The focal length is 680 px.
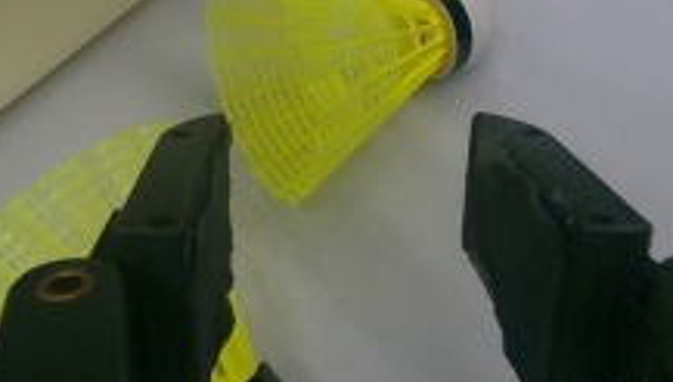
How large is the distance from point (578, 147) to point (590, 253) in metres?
0.129

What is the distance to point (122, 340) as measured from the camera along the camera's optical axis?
6.1cm

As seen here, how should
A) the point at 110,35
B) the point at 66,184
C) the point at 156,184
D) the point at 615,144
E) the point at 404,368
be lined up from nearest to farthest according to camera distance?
1. the point at 156,184
2. the point at 66,184
3. the point at 404,368
4. the point at 615,144
5. the point at 110,35

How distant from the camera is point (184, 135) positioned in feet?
0.332

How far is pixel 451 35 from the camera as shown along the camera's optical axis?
185 mm

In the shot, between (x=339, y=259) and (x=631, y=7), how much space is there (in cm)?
12.5

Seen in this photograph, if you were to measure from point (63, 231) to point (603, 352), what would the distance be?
0.280 feet

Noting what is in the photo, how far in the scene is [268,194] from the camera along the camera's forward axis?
19.2 centimetres

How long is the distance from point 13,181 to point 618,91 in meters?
0.181

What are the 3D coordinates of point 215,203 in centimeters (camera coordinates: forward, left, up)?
(8.7, 1.6, -0.1)

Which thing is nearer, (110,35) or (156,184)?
(156,184)

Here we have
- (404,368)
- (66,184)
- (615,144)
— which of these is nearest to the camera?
(66,184)

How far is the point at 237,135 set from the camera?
0.185 metres

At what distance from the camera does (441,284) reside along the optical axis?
0.588 feet

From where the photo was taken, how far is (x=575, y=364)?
7.9 centimetres

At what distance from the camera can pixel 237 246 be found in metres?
0.185

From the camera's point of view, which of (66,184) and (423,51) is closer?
(66,184)

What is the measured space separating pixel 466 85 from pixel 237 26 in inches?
2.86

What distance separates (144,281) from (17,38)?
0.139 m

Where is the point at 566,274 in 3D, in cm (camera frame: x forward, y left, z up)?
(7.6, -2.5, -0.9)

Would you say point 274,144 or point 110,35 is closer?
point 274,144

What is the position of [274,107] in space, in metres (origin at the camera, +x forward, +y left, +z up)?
(0.183, 0.017, 0.023)

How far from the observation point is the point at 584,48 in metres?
0.210
